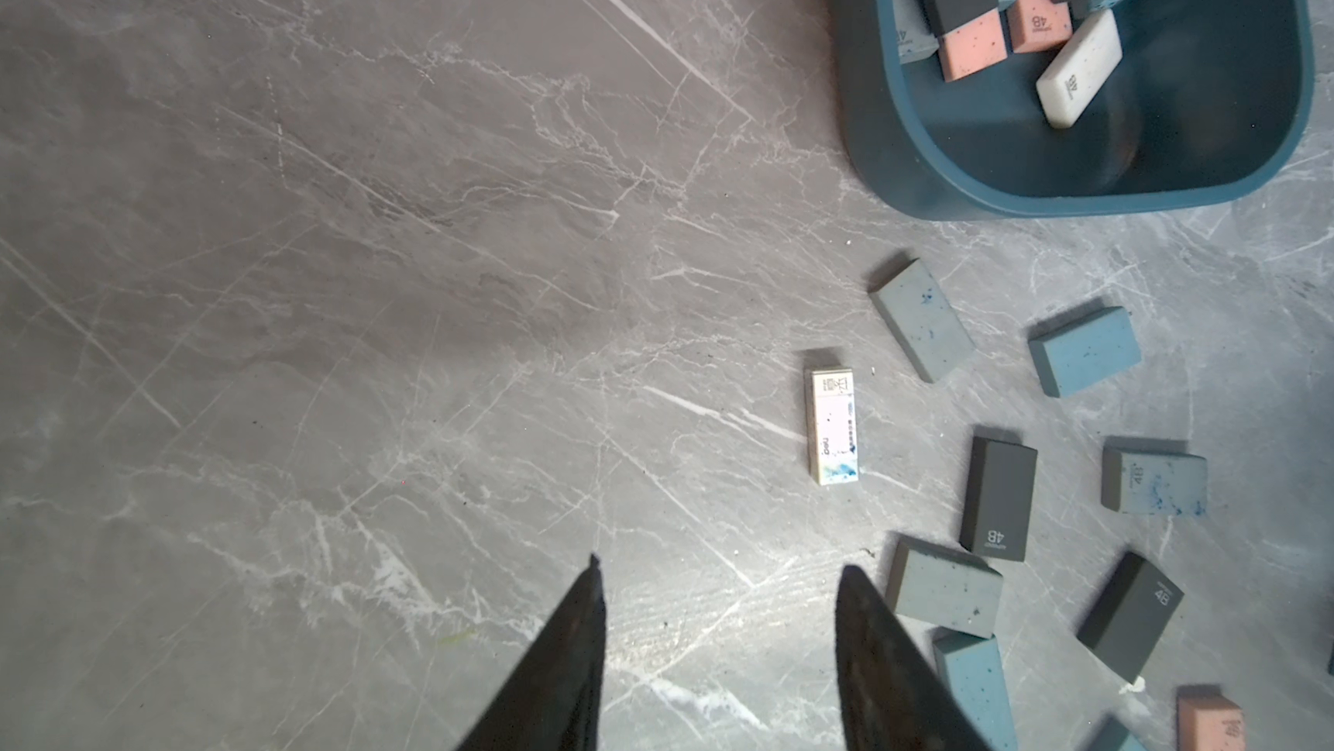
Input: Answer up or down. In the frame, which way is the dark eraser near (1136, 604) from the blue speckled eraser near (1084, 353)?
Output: down
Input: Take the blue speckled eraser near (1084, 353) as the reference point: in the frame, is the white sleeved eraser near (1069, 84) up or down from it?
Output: up
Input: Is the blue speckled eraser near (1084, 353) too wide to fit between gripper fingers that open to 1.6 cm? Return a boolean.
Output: true
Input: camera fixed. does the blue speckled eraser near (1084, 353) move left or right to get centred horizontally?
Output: left
